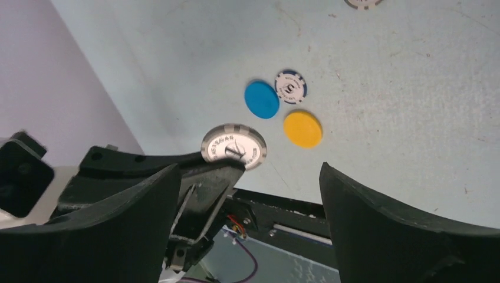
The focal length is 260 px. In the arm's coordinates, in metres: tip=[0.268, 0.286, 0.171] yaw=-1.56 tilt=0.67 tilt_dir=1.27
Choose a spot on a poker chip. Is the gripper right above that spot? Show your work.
Poker chip: pixel (290, 86)
Going straight down, the gripper lands at: (261, 158)
Error right in the image ≈ -0.057 m, after correcting for the viewing angle (in raw pixels, the point is right of the landing spot)
Error up in the image ≈ -0.029 m, after correcting for the viewing angle (in raw pixels, the point is above the landing spot)
Image right, in the arm's axes = (cos(yaw), sin(yaw)) = (cos(-1.56), sin(-1.56)) = (0.011, -1.000)
Image up, in the arm's axes = (-sin(yaw), cos(yaw)) = (1.000, 0.011)
Move = error right × image right + error up × image up = -0.057 × (0.011, -1.000) + (-0.029) × (1.000, 0.011) = (-0.030, 0.057) m
New position = tip + move = (0.268, 0.286) + (-0.030, 0.057) = (0.238, 0.343) m
Length of the move = √((-0.030)² + 0.057²) = 0.064 m
Lined up (within 0.02 m)? 0.064 ≥ 0.02, so no
